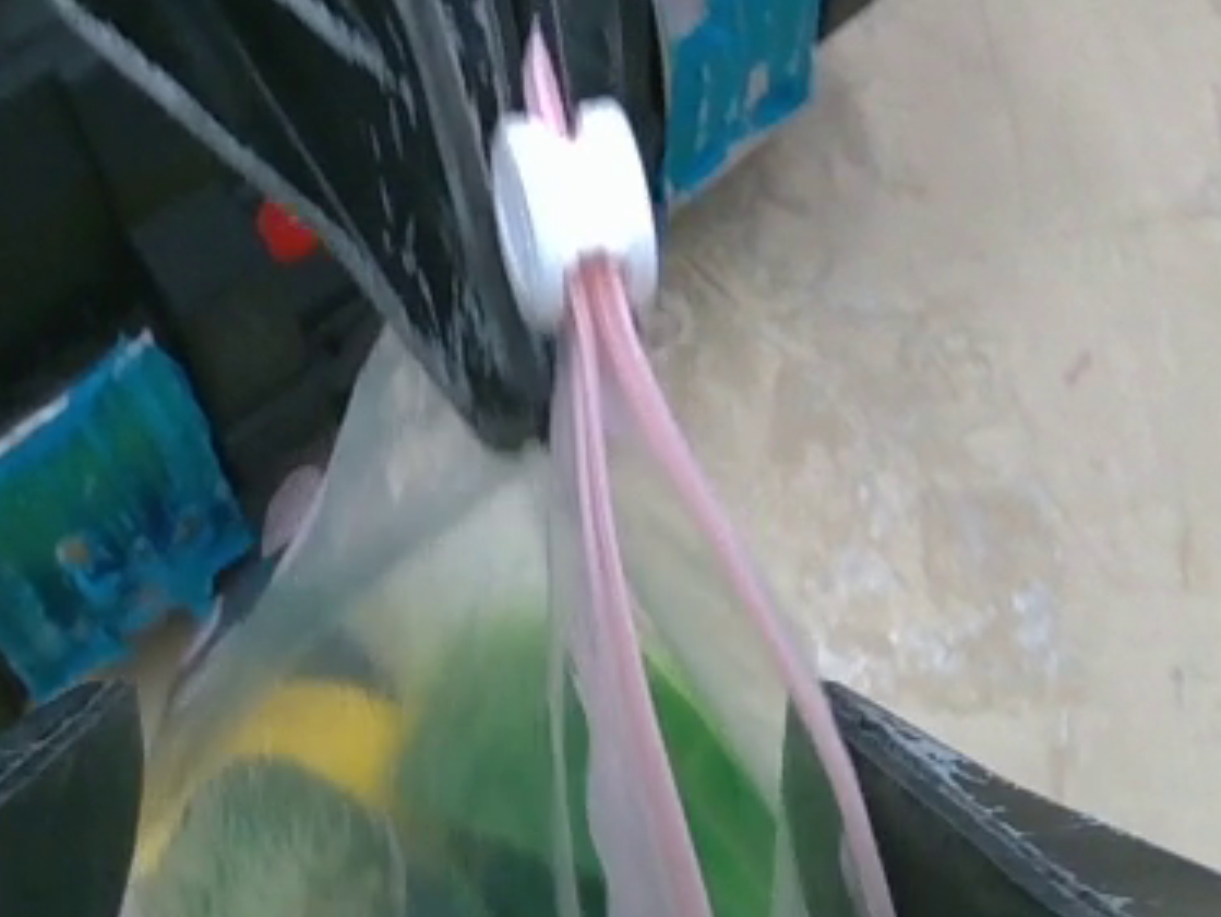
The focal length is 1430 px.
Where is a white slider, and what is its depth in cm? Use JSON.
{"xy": [574, 211], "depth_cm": 12.0}
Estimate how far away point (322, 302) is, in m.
0.35
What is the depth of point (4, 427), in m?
0.29
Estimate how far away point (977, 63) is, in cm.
54.4
